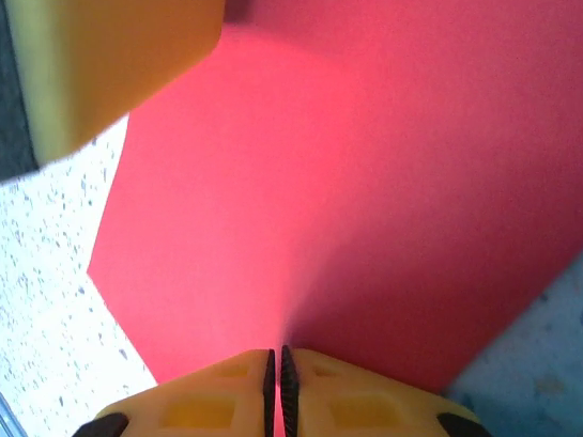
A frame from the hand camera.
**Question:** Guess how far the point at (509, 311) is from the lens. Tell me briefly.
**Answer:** Maybe 65 mm.

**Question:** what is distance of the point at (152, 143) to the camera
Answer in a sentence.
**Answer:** That's 108 mm.

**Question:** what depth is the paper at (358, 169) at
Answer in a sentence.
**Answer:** The camera is 74 mm from the paper at (358, 169).

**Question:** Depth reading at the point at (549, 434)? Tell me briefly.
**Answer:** 65 mm from the camera.

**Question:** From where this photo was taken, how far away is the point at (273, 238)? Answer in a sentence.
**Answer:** I'd estimate 90 mm.

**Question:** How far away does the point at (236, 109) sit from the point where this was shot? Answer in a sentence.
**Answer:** Its depth is about 88 mm.

